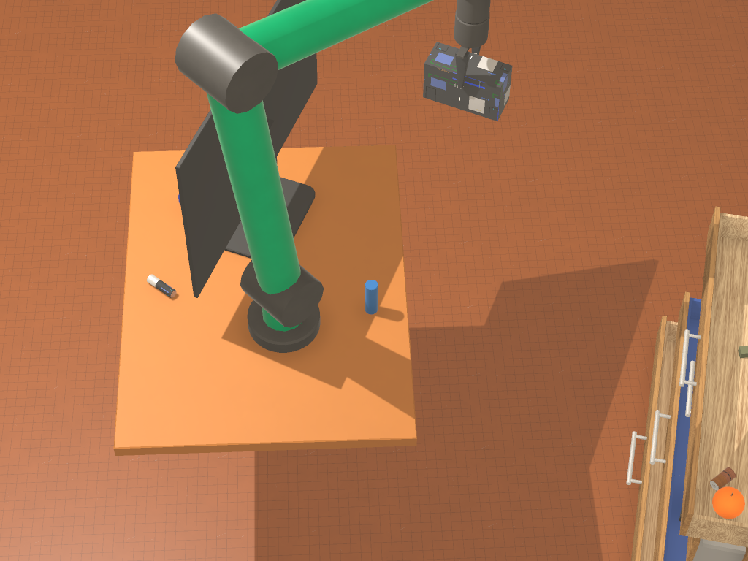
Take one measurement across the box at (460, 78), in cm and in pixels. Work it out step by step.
Actual size ~ 17.3 cm
Opposite edges: (423, 67), (508, 94)
Apparent size = sqrt((508 - 423)**2 + (94 - 67)**2) = 89 px
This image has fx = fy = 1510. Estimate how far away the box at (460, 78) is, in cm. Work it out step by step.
Distance = focal length * actual size / apparent size = 1510 * 17.3 / 89 = 293.5 cm
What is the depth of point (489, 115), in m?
2.957
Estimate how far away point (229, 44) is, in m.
2.292
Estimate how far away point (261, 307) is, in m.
2.903
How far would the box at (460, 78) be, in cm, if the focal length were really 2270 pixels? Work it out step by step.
Distance = focal length * actual size / apparent size = 2270 * 17.3 / 89 = 441.2 cm
